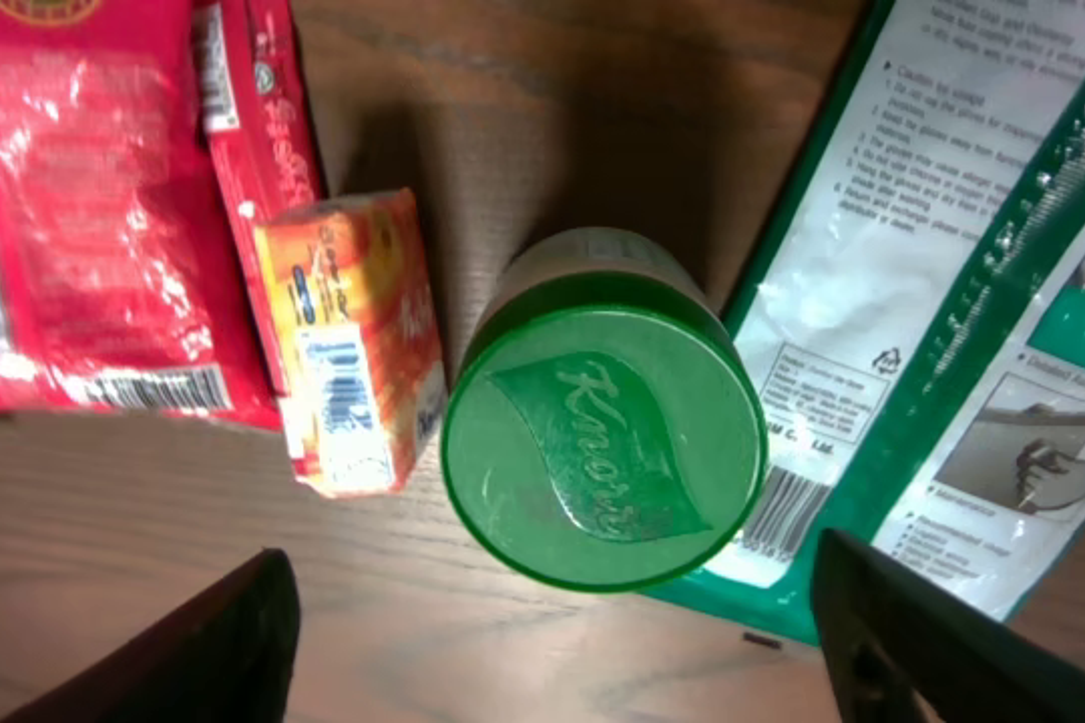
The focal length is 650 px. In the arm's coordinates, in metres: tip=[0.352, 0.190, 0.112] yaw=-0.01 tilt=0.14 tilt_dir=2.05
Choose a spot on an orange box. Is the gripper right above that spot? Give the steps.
Orange box: at (360, 342)
Where the gripper would land: (546, 511)
Gap right in the image ~ -0.048 m
Gap up in the image ~ 0.017 m
Image right, in the arm's axes = (cos(yaw), sin(yaw)) = (cos(-0.01), sin(-0.01)) = (1.000, -0.010)
Image up, in the arm's axes = (-sin(yaw), cos(yaw)) = (0.010, 1.000)
Move = gap right * image right + gap up * image up = -0.048 * (1.000, -0.010) + 0.017 * (0.010, 1.000) = (-0.048, 0.017) m
Target = tip + move = (0.352, 0.190) + (-0.048, 0.017) = (0.304, 0.207) m
Length of the move = sqrt((-0.048)**2 + 0.017**2) = 0.051 m
Lined up (within 0.02 m)? 0.051 >= 0.02, so no
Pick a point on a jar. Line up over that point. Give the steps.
Jar: at (605, 462)
Where the gripper would land: (546, 511)
Gap right in the image ~ 0.011 m
Gap up in the image ~ 0.009 m
Image right, in the arm's axes = (cos(yaw), sin(yaw)) = (cos(-0.01), sin(-0.01)) = (1.000, -0.010)
Image up, in the arm's axes = (-sin(yaw), cos(yaw)) = (0.010, 1.000)
Move = gap right * image right + gap up * image up = 0.011 * (1.000, -0.010) + 0.009 * (0.010, 1.000) = (0.011, 0.009) m
Target = tip + move = (0.352, 0.190) + (0.011, 0.009) = (0.363, 0.199) m
Length of the move = sqrt(0.011**2 + 0.009**2) = 0.014 m
Lined up before moving (within 0.02 m)? 0.014 < 0.02, so yes
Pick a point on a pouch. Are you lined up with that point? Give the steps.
Pouch: at (947, 342)
Where the gripper would land: (546, 511)
Gap right in the image ~ 0.111 m
Gap up in the image ~ 0.010 m
Image right, in the arm's axes = (cos(yaw), sin(yaw)) = (cos(-0.01), sin(-0.01)) = (1.000, -0.010)
Image up, in the arm's axes = (-sin(yaw), cos(yaw)) = (0.010, 1.000)
Move = gap right * image right + gap up * image up = 0.111 * (1.000, -0.010) + 0.010 * (0.010, 1.000) = (0.111, 0.009) m
Target = tip + move = (0.352, 0.190) + (0.111, 0.009) = (0.463, 0.199) m
Length of the move = sqrt(0.111**2 + 0.009**2) = 0.111 m
Lined up (within 0.02 m)? 0.111 >= 0.02, so no
